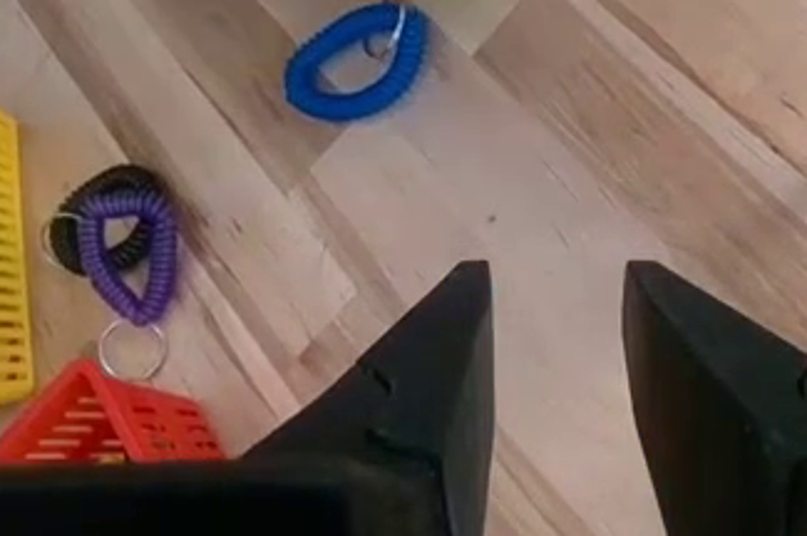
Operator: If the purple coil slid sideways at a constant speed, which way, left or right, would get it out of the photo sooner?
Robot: Left
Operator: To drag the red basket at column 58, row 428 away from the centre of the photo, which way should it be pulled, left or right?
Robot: Left
